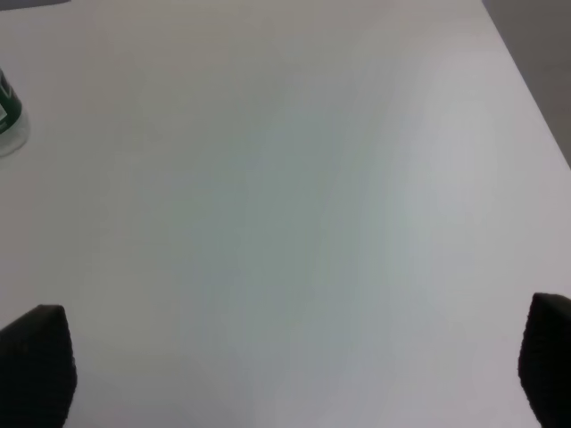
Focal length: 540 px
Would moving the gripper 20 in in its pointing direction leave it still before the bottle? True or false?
False
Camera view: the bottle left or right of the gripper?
Looks like left.
